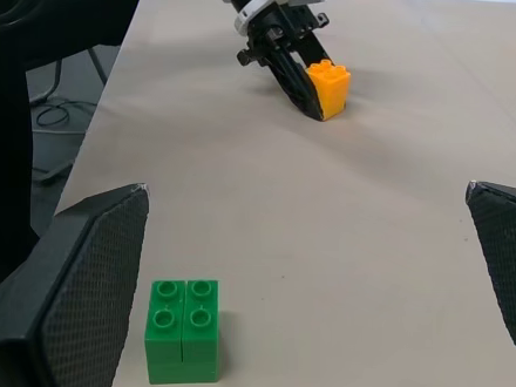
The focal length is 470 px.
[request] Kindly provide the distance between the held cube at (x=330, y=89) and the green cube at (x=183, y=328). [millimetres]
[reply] approx 250 mm
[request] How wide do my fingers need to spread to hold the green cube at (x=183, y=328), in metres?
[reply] 0.029 m, roughly.
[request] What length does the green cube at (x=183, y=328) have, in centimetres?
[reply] I'd put the green cube at (x=183, y=328) at 4.5 cm.
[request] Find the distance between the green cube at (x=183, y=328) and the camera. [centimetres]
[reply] Around 18.9 cm.
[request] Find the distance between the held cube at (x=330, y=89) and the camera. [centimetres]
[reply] The held cube at (x=330, y=89) sits about 38.8 cm away.
